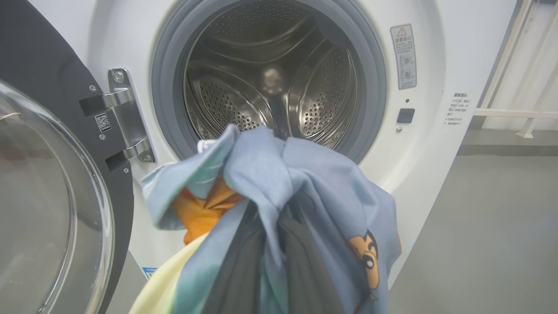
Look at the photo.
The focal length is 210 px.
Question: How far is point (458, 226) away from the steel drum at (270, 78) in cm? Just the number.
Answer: 78.0

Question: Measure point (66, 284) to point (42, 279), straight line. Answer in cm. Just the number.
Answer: 3.0

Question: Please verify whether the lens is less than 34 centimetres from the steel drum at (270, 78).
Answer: nope

